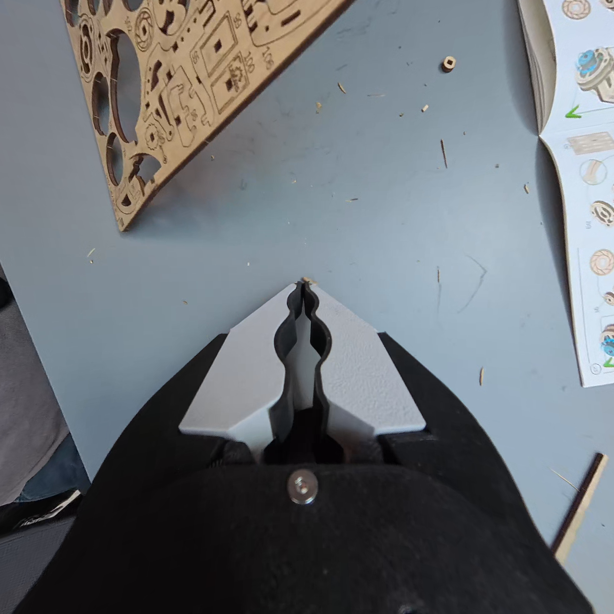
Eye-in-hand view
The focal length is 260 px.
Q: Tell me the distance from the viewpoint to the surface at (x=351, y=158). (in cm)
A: 15.7 centimetres.
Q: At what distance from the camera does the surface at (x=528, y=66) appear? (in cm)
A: 15.6 centimetres.
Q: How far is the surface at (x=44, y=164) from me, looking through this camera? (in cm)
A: 15.7 centimetres.
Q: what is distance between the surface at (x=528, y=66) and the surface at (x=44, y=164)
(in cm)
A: 30.0 centimetres.
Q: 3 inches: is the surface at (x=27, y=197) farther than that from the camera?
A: Yes.
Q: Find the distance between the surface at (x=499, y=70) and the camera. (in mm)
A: 156 millimetres.
